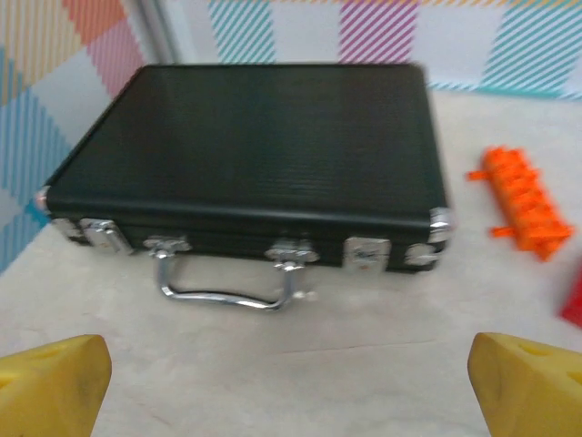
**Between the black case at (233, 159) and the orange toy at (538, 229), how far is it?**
approximately 23.0 cm

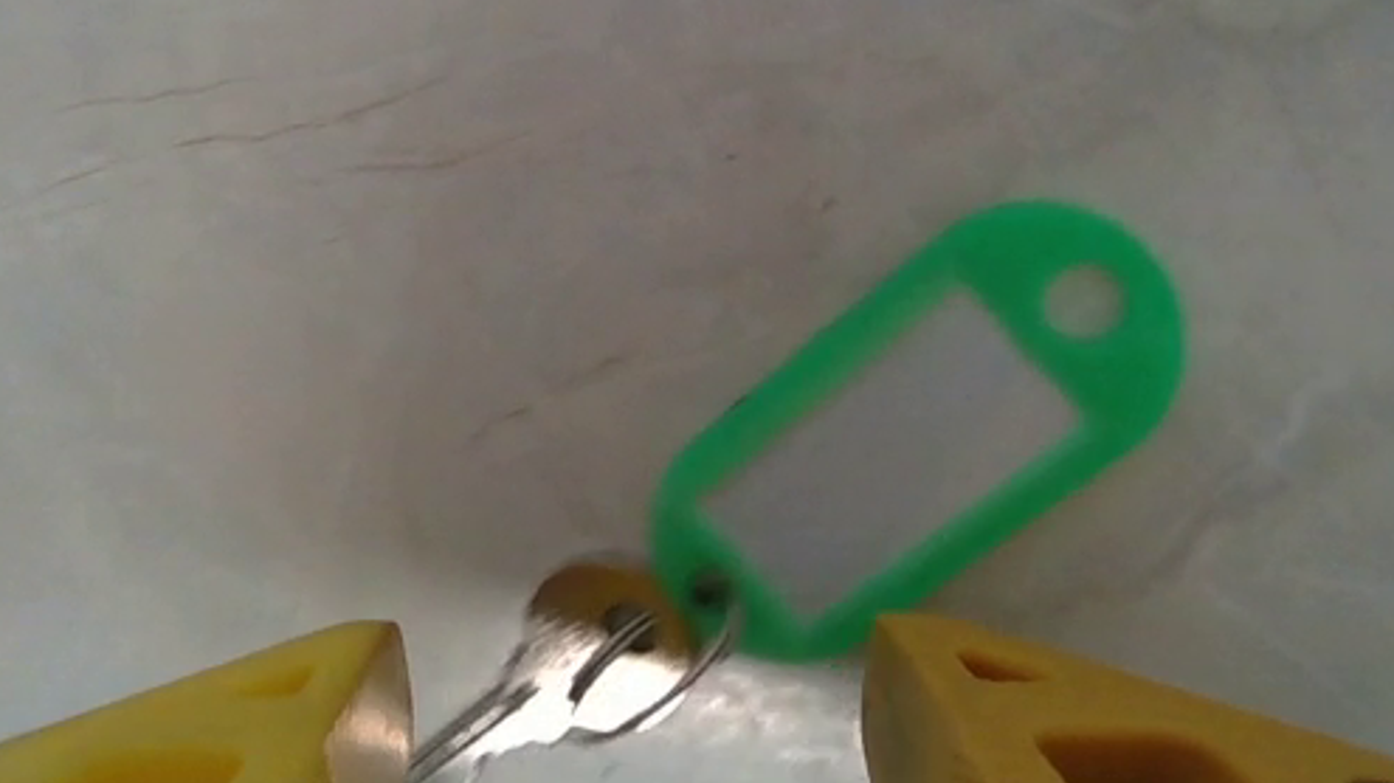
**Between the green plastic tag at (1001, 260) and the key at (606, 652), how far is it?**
approximately 5.1 cm

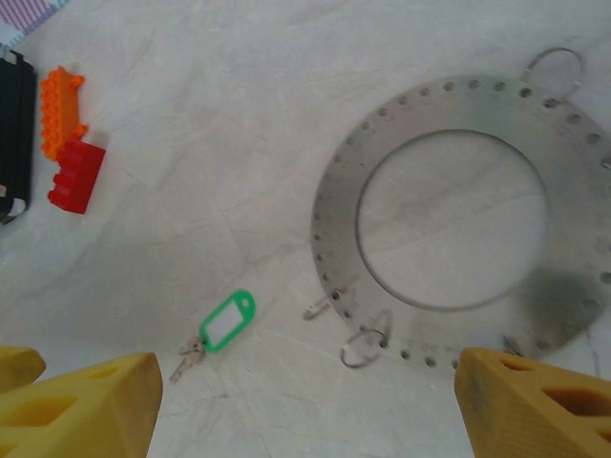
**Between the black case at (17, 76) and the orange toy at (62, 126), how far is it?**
approximately 14.3 cm

